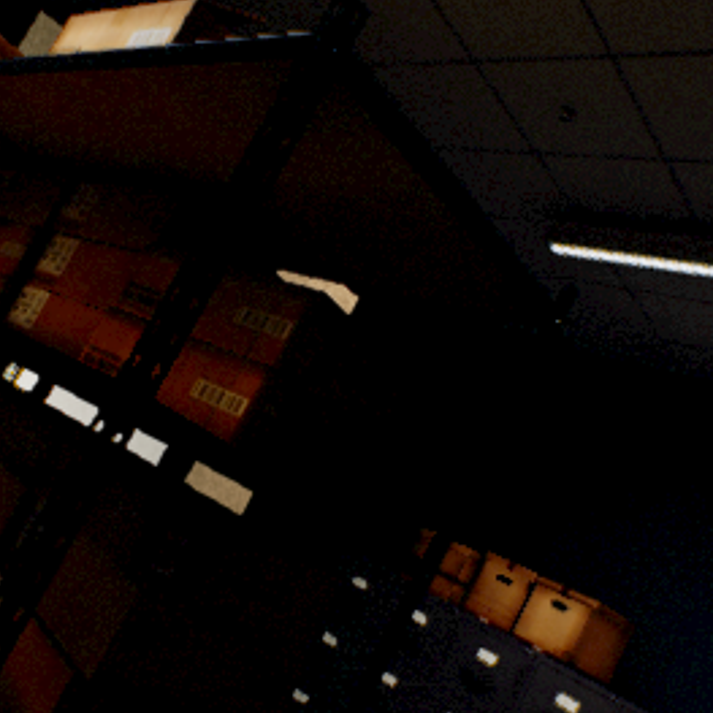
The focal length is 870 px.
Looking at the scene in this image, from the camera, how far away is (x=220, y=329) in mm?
1176

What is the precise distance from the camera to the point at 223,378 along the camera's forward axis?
1131 mm

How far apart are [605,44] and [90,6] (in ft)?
8.11

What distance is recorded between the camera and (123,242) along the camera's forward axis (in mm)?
1486

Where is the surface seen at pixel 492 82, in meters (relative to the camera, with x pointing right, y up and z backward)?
(0.44, 0.92, -3.07)

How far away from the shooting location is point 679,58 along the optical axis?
8.38 feet

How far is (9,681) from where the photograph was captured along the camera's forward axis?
100 centimetres

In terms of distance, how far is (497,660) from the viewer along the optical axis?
3790 millimetres

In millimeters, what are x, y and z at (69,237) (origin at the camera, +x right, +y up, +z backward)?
(-564, 228, -1643)

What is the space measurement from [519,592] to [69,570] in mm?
3227

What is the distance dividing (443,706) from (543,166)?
232 cm

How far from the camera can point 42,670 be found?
0.96m

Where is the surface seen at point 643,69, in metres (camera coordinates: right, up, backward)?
(0.81, 0.82, -2.66)

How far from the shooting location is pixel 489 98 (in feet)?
10.4

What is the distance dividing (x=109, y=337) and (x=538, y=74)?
2.06m

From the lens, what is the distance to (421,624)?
406cm
